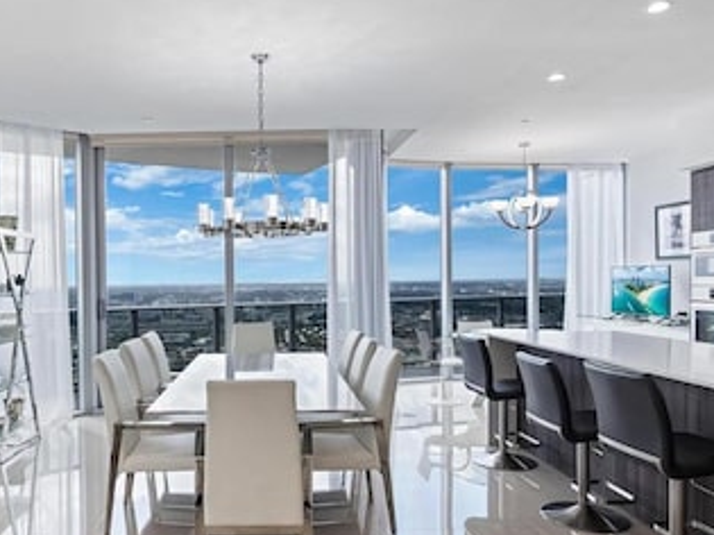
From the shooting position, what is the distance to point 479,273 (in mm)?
8148

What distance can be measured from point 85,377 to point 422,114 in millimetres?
4232

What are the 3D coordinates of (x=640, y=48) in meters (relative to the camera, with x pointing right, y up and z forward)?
(1.71, 1.36, 4.30)

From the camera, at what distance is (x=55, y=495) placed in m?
3.75

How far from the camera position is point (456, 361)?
266 inches

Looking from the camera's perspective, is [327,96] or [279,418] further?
[327,96]

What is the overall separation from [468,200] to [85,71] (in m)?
5.24

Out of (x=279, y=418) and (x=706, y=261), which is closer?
(x=279, y=418)

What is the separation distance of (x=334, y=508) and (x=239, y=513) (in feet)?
4.30

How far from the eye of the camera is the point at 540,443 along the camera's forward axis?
493cm

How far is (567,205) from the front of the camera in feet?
28.1

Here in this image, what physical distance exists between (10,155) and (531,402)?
4.88 metres

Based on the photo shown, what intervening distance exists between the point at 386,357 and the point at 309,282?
3.28 m

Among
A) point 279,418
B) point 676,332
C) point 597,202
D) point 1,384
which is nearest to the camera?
point 279,418

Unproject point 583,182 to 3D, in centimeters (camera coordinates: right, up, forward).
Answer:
(278, 107, 859)

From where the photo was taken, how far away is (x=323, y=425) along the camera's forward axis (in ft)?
10.2

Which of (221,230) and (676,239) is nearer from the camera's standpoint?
(221,230)

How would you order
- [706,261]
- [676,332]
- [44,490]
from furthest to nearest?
[676,332]
[706,261]
[44,490]

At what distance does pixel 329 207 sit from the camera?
646 centimetres

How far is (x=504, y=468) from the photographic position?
183 inches

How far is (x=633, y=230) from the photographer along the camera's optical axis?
814 centimetres

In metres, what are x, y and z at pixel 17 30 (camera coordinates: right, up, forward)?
(-1.94, 1.35, 3.26)

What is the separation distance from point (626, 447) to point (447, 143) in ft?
14.9
